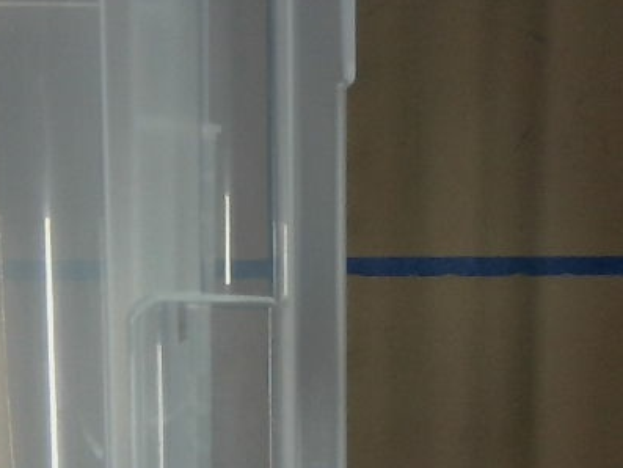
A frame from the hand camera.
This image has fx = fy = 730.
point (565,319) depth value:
13.6 in
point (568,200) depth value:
13.3 in
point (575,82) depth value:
13.1 in
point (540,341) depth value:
13.6 in
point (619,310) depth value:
13.6 in
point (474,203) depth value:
13.3 in
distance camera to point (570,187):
13.3 in
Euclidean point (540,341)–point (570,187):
2.9 in
